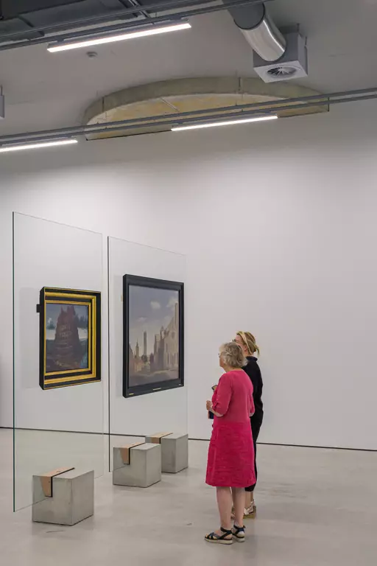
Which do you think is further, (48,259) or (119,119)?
(119,119)

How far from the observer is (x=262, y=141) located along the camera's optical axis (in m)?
9.59

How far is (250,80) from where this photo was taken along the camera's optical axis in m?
8.55

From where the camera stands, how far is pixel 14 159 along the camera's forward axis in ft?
36.8

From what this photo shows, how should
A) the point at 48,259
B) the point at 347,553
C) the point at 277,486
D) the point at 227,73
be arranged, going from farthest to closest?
the point at 227,73 → the point at 277,486 → the point at 48,259 → the point at 347,553

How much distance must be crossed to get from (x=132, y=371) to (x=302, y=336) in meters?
3.23

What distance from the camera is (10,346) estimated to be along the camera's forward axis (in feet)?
36.6

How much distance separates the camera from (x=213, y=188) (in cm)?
982

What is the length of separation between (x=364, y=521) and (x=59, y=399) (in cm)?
280

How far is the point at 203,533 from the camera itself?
5211 millimetres

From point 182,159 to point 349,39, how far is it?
3345mm

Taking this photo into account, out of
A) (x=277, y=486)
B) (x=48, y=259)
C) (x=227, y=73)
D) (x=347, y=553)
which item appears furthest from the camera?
(x=227, y=73)

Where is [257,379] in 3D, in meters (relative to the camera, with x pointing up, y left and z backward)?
(-0.83, -0.59, -5.62)

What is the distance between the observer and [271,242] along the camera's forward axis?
9.45m

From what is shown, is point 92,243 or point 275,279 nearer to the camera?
point 92,243

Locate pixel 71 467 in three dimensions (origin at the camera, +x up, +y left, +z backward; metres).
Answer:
(-1.64, 1.04, -5.82)

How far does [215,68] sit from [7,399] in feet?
21.1

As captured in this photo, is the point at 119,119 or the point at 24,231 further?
the point at 119,119

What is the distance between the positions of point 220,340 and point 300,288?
140 centimetres

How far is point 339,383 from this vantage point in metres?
8.99

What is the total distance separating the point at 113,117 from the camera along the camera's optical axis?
963cm

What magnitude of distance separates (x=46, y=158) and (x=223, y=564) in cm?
800

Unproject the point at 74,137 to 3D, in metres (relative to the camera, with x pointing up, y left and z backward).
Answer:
(2.32, 1.82, -10.48)
